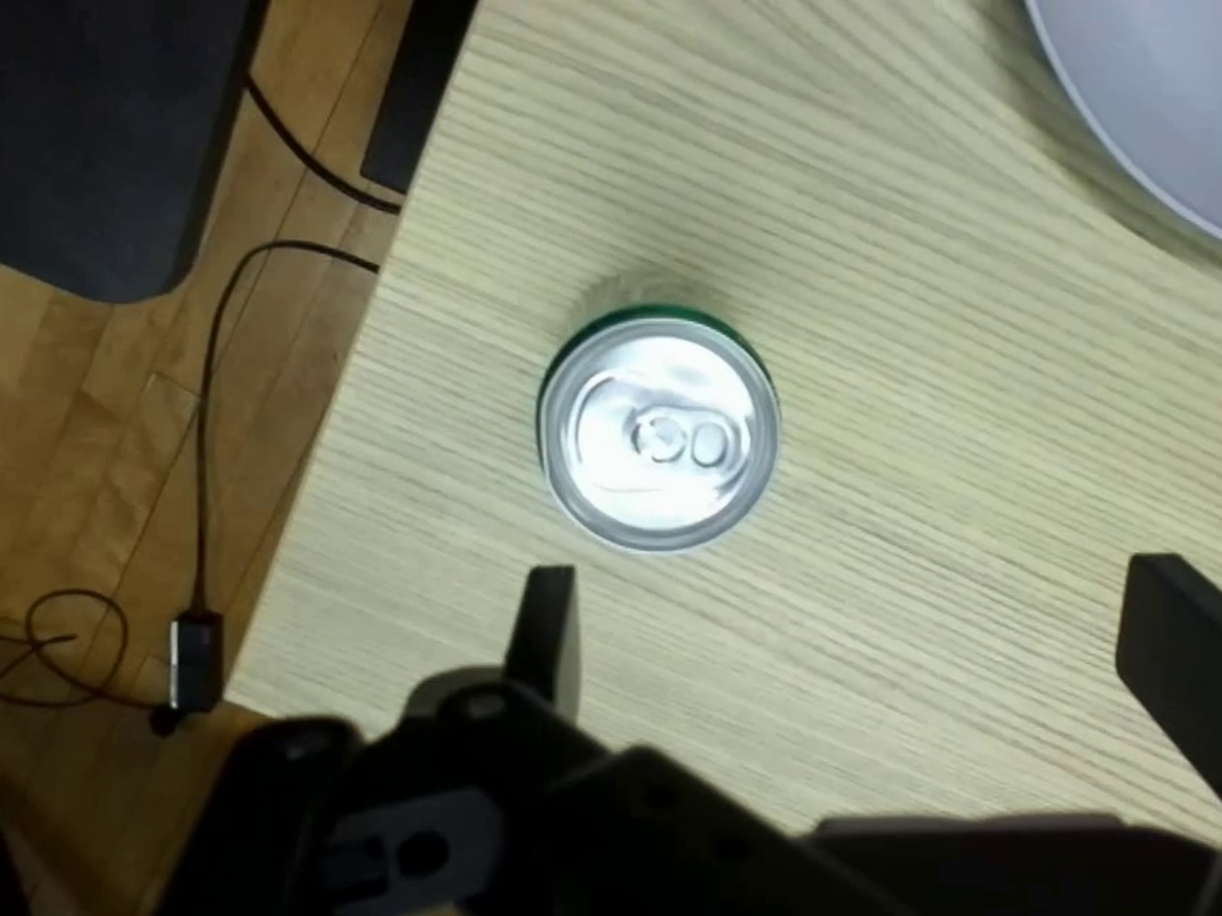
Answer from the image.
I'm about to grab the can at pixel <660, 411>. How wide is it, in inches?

2.1 in.

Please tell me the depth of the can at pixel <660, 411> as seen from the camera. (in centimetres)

22.3 cm.

